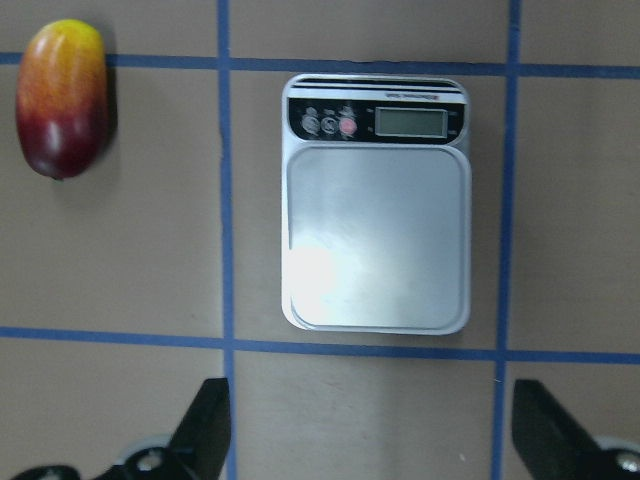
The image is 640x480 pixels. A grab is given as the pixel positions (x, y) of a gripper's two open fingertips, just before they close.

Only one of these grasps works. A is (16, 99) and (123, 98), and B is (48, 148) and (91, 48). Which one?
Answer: A

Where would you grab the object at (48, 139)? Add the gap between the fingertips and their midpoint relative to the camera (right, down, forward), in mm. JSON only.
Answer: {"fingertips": [[16, 69], [123, 77]], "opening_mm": 88, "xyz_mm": [-210, -134, 379]}

